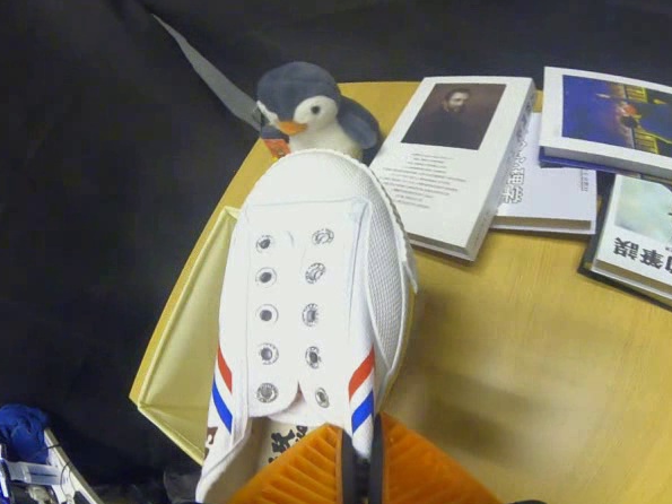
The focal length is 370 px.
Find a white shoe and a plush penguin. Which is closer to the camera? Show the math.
White shoe: pixel (320, 284), depth ≈ 13.7 cm
Plush penguin: pixel (310, 120), depth ≈ 40.3 cm
Compare the depths: 13.7 < 40.3
Closer: white shoe
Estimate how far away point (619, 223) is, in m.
0.303
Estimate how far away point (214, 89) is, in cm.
101.3
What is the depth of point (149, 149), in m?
0.871
